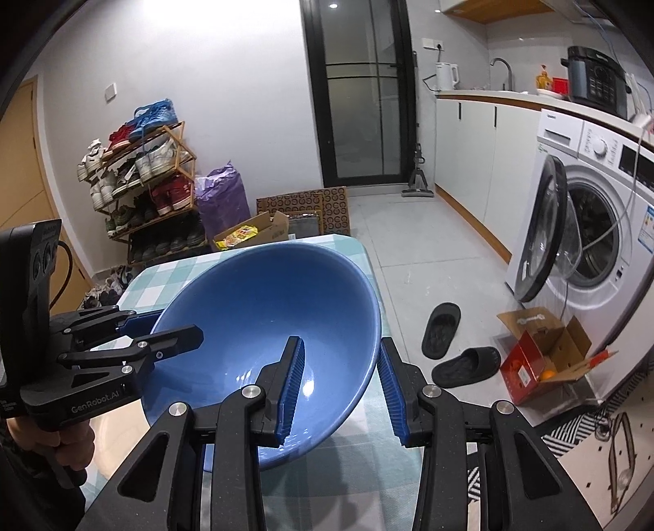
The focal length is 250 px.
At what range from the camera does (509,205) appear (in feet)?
3.349

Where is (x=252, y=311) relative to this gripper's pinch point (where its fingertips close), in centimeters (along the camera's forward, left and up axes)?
(7.7, 7.5, 1.2)

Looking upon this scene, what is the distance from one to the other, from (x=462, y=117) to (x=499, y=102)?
0.416 meters

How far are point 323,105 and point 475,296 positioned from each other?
161.4 centimetres

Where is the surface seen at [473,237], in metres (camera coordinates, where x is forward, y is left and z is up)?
(1.391, -0.844, 0.286)

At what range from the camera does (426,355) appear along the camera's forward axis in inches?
32.50

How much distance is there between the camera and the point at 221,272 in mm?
198

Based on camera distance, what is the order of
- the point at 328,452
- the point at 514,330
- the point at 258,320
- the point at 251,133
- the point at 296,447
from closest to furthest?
the point at 296,447
the point at 258,320
the point at 328,452
the point at 514,330
the point at 251,133

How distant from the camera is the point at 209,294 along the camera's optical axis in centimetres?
19.5

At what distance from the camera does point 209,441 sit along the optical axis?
6.3 centimetres

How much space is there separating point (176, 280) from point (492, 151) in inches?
59.61

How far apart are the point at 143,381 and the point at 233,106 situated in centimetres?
132.0

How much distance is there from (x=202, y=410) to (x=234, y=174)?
1.174 metres

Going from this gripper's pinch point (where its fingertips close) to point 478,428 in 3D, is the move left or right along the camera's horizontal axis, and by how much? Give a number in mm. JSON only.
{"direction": "right", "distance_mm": 45}

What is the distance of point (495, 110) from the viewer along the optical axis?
87.6 cm

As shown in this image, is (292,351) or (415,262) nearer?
(292,351)

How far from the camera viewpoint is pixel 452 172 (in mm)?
1571

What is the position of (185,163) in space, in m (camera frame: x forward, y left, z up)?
(1.021, 0.801, 0.626)

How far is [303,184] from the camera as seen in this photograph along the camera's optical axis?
4.186ft

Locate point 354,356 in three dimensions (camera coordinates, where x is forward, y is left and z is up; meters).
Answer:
(0.146, -0.009, -0.044)

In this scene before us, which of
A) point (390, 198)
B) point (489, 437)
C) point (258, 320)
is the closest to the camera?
point (489, 437)

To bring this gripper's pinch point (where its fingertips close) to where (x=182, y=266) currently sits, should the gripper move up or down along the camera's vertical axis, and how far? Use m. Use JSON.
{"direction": "up", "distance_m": 0.081}

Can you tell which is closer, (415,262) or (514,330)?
(514,330)

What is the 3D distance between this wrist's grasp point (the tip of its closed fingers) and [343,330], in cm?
3.8

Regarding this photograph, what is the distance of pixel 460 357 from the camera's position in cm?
78.0

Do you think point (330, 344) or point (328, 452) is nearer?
point (330, 344)

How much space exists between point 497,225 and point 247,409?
147.5 centimetres
